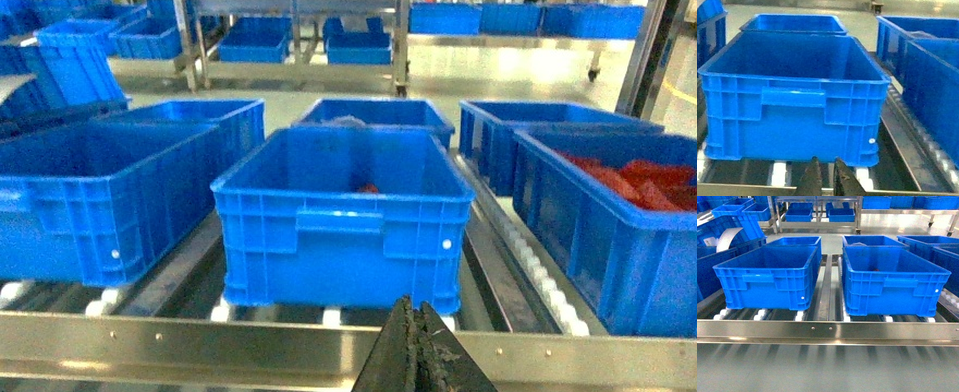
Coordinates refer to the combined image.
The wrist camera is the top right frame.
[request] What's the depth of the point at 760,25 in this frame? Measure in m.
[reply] 1.335 metres.
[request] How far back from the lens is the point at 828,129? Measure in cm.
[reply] 58.1 centimetres.
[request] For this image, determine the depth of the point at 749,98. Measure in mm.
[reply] 544 millimetres.
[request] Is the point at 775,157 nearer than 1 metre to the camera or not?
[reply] Yes.
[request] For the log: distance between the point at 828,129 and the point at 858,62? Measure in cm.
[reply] 27.6 centimetres.
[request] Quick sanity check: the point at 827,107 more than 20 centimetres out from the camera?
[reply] Yes.
